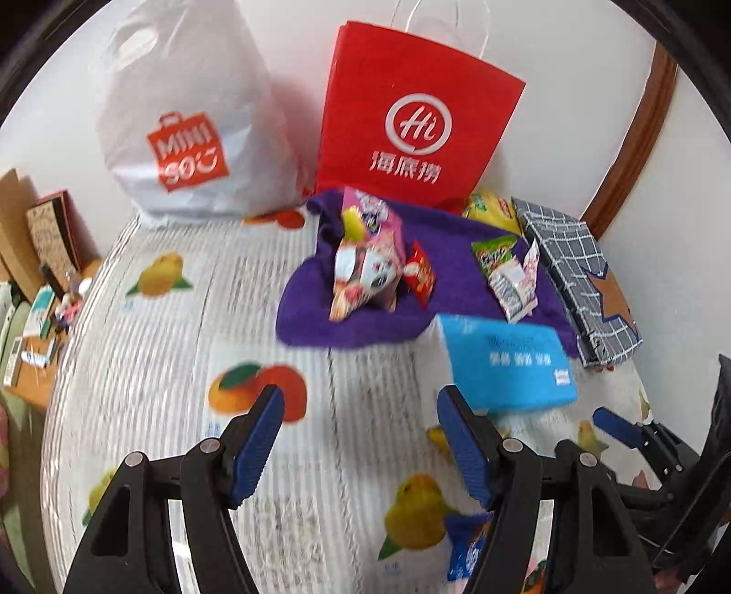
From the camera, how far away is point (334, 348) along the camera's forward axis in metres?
0.252

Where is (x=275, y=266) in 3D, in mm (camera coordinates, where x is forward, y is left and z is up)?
(299, 94, 57)

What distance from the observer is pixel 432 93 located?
24.6 cm

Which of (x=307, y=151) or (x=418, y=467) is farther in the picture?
(x=307, y=151)

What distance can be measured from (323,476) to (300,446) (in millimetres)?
30

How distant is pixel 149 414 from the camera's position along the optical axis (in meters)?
0.175

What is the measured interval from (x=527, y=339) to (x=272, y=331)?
0.779ft

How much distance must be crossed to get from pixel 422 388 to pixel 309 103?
42.3 centimetres

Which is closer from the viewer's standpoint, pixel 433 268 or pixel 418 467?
pixel 418 467

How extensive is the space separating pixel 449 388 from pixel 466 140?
13.25 inches

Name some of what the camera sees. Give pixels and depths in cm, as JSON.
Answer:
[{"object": "red packet", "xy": [420, 273], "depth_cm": 28.3}, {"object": "red paper bag", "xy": [421, 123], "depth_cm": 28.0}, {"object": "blue box", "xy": [507, 360], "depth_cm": 21.0}, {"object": "purple towel", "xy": [457, 255], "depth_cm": 37.7}, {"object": "folded grey checked cloth", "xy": [580, 278], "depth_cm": 40.9}, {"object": "white plastic bag", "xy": [182, 123], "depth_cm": 19.3}]

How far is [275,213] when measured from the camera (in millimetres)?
357

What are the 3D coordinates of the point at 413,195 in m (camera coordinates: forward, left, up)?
(0.368, -0.076, 0.173)

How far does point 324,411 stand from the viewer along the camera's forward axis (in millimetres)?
217

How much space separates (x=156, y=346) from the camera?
0.211 metres

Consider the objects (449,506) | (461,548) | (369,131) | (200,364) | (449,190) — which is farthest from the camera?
(449,190)

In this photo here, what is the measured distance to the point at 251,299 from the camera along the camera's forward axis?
266 mm

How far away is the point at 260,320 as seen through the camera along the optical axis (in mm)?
254
